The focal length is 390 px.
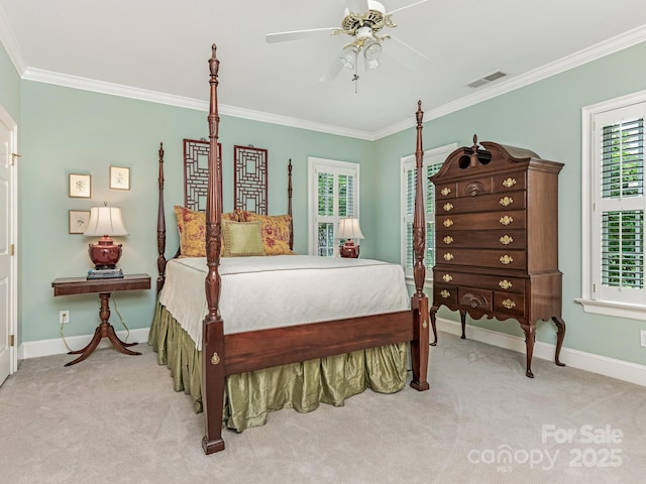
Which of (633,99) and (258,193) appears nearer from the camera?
(633,99)

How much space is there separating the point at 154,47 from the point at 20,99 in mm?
1434

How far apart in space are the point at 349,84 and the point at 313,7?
4.24 ft

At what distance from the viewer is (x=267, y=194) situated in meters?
4.69

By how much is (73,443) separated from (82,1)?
2.62 metres

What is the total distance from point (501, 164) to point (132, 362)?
11.7ft

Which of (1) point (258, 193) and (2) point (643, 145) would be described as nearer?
(2) point (643, 145)

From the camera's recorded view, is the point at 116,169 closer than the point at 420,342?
No

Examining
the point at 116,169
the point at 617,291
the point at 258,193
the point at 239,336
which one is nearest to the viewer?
the point at 239,336

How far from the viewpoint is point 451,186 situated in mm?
3660

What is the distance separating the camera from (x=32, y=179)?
11.4 feet

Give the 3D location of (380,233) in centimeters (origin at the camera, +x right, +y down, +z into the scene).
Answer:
(81, -12, 548)

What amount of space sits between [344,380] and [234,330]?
2.91 feet

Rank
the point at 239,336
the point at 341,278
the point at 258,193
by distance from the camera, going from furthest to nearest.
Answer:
1. the point at 258,193
2. the point at 341,278
3. the point at 239,336

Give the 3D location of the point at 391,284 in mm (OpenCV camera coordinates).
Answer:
(474, 298, 2695)

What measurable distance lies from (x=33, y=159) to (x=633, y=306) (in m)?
5.07

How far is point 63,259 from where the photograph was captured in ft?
11.9

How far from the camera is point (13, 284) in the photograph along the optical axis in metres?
3.07

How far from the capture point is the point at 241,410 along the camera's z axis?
85.2 inches

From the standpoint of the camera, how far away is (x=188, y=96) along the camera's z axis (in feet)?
13.4

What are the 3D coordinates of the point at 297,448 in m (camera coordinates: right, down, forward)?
(-0.13, 1.05, 1.98)

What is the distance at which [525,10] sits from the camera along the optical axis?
8.36 feet

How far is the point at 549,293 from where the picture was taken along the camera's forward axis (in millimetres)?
3174
